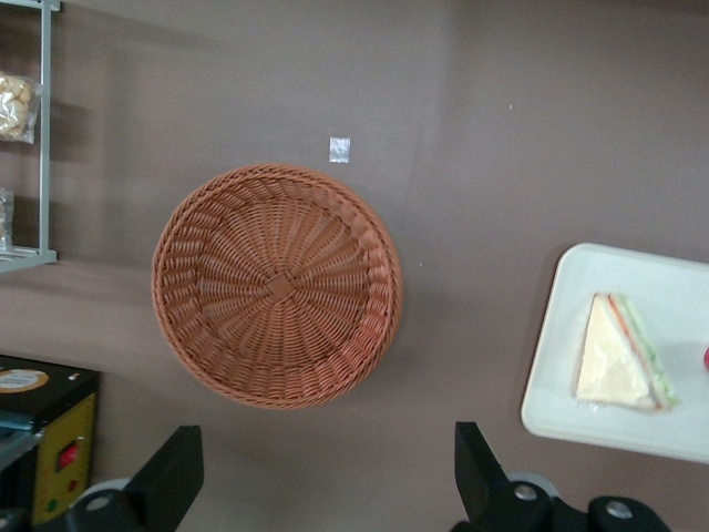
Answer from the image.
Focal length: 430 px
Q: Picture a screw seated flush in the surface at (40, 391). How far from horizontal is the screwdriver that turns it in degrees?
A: approximately 2 deg
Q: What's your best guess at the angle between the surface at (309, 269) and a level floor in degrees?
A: approximately 1 deg
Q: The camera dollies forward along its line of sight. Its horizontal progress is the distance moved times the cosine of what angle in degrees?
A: approximately 82 deg
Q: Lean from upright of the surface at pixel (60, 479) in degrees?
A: approximately 3 deg
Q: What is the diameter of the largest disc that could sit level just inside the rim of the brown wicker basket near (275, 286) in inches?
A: approximately 10.8 in
